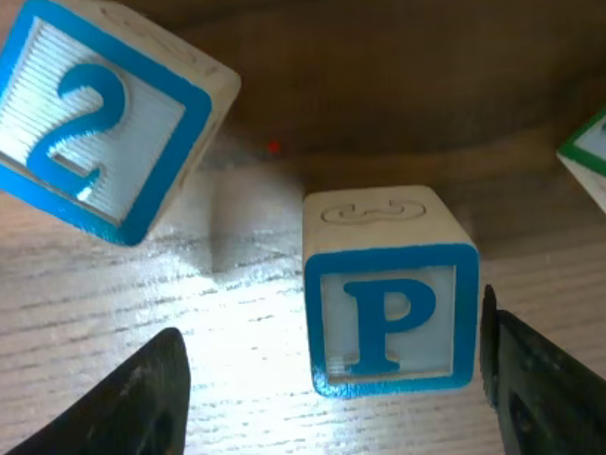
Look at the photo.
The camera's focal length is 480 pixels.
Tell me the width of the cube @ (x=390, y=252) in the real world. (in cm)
2.9cm.
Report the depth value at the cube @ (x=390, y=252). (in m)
0.079m.
